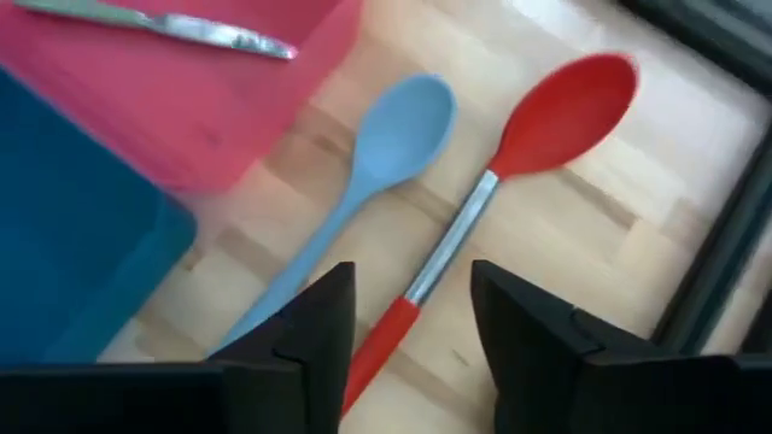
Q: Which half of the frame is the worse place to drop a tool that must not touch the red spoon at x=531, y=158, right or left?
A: right
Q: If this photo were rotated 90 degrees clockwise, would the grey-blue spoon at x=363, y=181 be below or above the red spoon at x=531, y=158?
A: above
